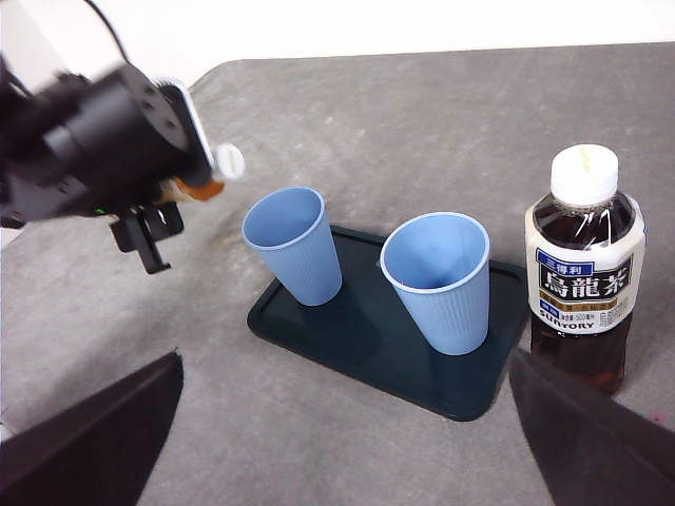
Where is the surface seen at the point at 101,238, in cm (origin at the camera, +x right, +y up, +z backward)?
(-36.3, 1.9, -71.1)

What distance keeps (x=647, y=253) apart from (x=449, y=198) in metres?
0.202

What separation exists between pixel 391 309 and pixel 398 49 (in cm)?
53.6

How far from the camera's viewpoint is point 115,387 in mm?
100

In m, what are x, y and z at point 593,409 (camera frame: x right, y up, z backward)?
(0.046, -0.029, -0.089)

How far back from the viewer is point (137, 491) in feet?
0.336

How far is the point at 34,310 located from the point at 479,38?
75.3 cm

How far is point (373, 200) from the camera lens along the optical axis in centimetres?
58.8

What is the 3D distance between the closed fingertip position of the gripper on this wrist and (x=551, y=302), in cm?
20.3

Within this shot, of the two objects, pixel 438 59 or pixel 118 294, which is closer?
pixel 118 294

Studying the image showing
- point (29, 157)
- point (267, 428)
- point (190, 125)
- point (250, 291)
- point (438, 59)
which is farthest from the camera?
point (438, 59)

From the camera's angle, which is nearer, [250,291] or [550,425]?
[550,425]

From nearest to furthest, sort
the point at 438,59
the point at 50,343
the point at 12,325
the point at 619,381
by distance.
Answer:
the point at 619,381 → the point at 50,343 → the point at 12,325 → the point at 438,59

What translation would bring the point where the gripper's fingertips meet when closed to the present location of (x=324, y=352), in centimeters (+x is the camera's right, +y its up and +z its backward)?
(-2.2, -6.8, -33.3)

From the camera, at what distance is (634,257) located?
0.253 meters

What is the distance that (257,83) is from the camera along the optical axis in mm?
912

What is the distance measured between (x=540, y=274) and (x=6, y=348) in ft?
2.121

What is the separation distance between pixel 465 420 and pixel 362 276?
0.185 metres

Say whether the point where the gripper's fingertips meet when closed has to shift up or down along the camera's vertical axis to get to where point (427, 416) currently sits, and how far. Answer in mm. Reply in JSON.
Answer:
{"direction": "down", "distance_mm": 105}

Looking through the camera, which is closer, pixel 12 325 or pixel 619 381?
pixel 619 381

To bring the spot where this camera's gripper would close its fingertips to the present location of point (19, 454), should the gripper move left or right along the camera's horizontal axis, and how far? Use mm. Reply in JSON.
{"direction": "left", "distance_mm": 53}

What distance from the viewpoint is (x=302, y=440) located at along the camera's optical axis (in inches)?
16.04

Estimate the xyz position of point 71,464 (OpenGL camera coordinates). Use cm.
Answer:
(-4.6, -3.6, -8.1)

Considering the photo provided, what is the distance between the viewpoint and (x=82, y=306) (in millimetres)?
617

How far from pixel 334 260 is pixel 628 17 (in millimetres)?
514

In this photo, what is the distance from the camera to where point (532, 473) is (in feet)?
1.113

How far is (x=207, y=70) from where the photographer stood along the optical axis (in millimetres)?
1061
